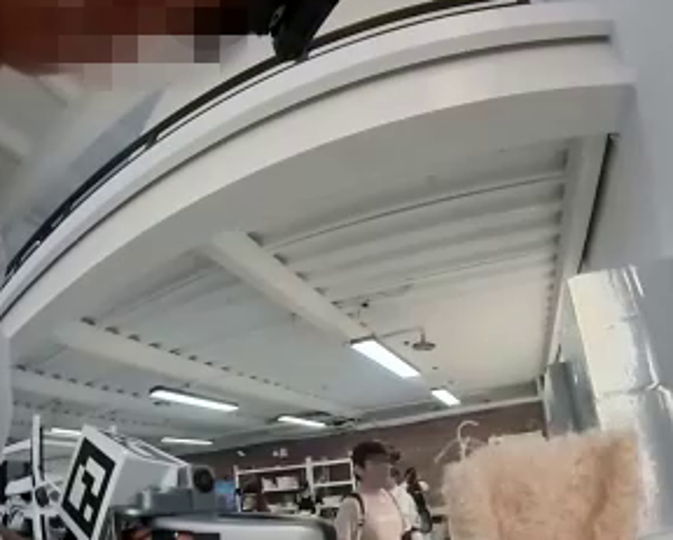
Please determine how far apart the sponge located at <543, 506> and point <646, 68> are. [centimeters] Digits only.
135.9
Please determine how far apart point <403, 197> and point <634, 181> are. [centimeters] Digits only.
120.1
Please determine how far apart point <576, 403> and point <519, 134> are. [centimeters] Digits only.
102.3
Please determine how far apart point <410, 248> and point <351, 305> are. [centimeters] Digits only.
93.3
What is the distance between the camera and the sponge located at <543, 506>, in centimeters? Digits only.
7.7
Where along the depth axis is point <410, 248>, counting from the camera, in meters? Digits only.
2.433
